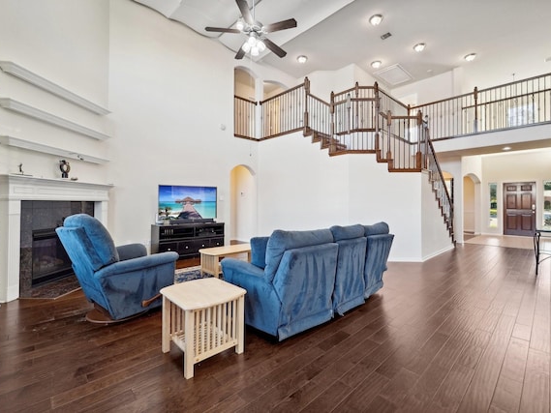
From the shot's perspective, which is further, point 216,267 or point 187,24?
point 187,24

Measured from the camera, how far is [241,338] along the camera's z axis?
2085 millimetres

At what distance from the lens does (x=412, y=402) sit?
60.9 inches

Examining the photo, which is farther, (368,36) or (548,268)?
(368,36)

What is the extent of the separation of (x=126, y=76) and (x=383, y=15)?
5.41 m

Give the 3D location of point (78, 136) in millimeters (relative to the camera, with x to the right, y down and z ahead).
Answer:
(-3076, -1093, 4249)

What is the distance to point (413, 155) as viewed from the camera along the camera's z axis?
23.5 feet

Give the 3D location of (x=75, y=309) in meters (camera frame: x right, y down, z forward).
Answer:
(-2.18, 1.13, 2.95)

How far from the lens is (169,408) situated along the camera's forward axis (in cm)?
152

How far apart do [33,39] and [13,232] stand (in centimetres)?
246

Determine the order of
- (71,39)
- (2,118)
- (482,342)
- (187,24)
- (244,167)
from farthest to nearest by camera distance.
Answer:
(244,167) > (187,24) > (71,39) > (2,118) > (482,342)

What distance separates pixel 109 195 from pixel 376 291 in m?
4.72

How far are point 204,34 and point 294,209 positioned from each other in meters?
4.63

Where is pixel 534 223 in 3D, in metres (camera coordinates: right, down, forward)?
(8.88, 0.60, 9.04)

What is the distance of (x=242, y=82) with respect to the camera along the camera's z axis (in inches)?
346

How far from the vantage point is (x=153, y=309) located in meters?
2.92

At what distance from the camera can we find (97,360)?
1997 mm

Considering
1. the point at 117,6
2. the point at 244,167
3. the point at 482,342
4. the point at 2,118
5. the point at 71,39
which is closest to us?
the point at 482,342

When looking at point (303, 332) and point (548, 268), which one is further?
point (548, 268)

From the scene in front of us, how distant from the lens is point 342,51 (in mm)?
7122

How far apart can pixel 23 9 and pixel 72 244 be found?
10.3ft

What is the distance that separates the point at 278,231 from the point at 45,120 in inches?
143

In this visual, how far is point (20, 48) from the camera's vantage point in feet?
10.9
